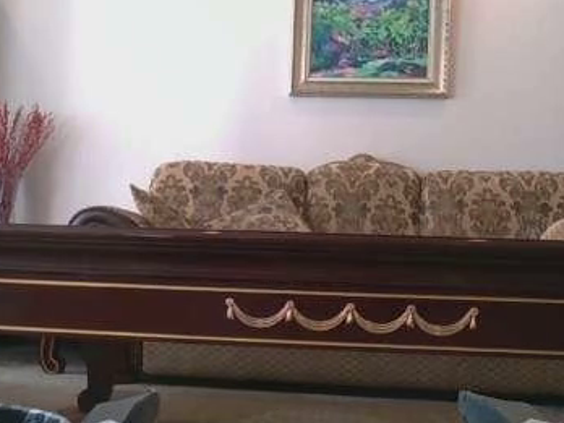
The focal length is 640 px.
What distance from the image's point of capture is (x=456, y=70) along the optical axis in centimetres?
327.3

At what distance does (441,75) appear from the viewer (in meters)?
3.262

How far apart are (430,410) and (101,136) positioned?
225.7 centimetres

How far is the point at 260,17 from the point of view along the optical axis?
11.141 ft

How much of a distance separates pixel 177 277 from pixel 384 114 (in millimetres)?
2312

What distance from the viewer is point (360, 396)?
2263 mm

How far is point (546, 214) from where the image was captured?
2821mm

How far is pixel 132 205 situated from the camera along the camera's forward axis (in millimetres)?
3340

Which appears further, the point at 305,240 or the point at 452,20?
the point at 452,20

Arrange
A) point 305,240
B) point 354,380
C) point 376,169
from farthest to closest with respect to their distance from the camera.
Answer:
point 376,169, point 354,380, point 305,240

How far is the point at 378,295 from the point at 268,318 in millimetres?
205

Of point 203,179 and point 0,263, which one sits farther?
point 203,179

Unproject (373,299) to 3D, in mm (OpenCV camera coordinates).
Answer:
(165, 159, 1143)

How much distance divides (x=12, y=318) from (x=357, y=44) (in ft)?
8.323

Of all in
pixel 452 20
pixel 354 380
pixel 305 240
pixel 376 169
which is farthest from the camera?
pixel 452 20

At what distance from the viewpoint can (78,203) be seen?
3375 mm

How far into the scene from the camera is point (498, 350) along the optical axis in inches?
43.87

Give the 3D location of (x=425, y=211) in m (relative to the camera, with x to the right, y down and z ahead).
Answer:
(0.655, 0.003, 2.919)

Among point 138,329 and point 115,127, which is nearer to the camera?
point 138,329

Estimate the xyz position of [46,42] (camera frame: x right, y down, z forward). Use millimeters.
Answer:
(-1277, -910, 3500)

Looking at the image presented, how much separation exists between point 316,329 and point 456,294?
0.257 m

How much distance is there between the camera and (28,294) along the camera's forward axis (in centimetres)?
120.2

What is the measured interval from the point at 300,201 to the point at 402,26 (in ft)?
3.579
